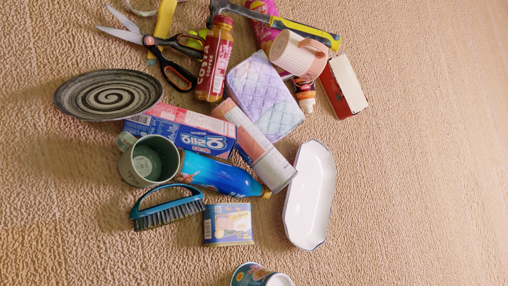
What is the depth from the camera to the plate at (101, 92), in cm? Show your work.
Edge pixels: (53, 98), (163, 91)
True size parallel to the image plane ≈ 19.1 cm
Size in pixels = √((163 - 53)² + (98 - 91)²) = 110 px
Focal length ≈ 360 px
Depth = focal length × true size / size in pixels = 360 × 19.1 / 110 = 62.5 cm
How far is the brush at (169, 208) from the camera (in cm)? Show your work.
Edge pixels: (129, 218), (203, 194)
True size parallel to the image plane ≈ 14.4 cm
Size in pixels = √((203 - 129)² + (218 - 194)²) = 78 px
Depth = focal length × true size / size in pixels = 360 × 14.4 / 78 = 66.5 cm
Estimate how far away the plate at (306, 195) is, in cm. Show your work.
Edge pixels: (321, 141), (300, 248)
True size parallel to the image plane ≈ 25.7 cm
Size in pixels = √((321 - 300)² + (248 - 141)²) = 109 px
Depth = focal length × true size / size in pixels = 360 × 25.7 / 109 = 84.9 cm
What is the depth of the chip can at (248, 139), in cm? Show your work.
Edge pixels: (216, 106), (287, 184)
True size parallel to the image plane ≈ 22.2 cm
Size in pixels = √((287 - 216)² + (184 - 106)²) = 105 px
Depth = focal length × true size / size in pixels = 360 × 22.2 / 105 = 76.1 cm
